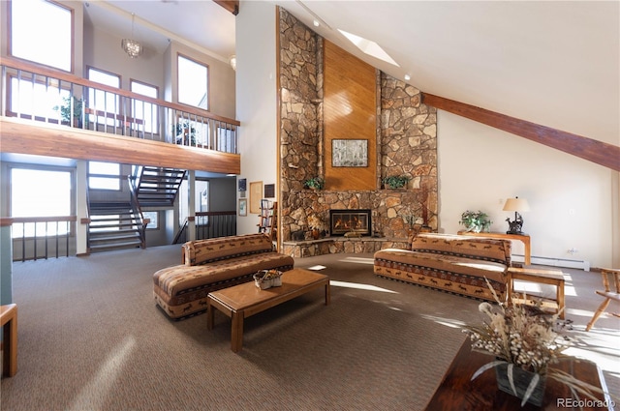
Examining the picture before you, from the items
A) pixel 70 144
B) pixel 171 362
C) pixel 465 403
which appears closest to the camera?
pixel 465 403

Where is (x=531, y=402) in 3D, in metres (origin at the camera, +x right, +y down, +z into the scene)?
(1.04, 0.93, 1.18)

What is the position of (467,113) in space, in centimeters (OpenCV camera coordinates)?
(349, -204, 554)

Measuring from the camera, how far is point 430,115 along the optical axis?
641cm

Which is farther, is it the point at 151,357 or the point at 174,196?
the point at 174,196

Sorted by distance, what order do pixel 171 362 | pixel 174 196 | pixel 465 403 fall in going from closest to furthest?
pixel 465 403, pixel 171 362, pixel 174 196

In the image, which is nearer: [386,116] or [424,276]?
[424,276]

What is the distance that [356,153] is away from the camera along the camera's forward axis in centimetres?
677

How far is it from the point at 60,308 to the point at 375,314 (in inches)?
151

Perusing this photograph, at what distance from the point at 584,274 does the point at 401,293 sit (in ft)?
12.5

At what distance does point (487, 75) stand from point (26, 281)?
25.8ft

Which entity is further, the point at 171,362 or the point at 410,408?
the point at 171,362

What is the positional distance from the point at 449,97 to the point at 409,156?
1597 millimetres

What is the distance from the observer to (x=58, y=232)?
642cm

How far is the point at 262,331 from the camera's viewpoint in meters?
2.60

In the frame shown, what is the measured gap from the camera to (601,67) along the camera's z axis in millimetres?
2289

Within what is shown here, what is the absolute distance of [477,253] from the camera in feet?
12.6

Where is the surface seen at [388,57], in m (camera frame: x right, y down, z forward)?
(1.74, -3.26, 5.51)

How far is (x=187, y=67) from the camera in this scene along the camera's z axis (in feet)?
28.5

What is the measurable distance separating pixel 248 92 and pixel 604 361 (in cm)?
787

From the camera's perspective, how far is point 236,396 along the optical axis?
67.7 inches

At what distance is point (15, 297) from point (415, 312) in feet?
17.3

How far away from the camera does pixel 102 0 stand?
6.74 m
